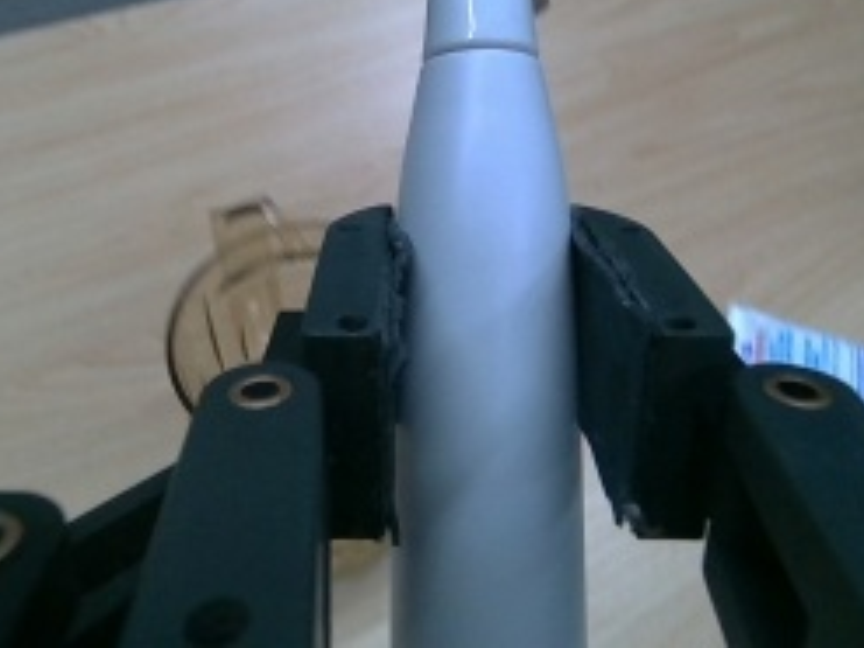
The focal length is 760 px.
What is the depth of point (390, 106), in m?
0.42
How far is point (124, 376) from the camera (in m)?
0.30
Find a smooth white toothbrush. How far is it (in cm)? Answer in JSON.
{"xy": [484, 334], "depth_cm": 9.1}
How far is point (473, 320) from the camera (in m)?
0.09
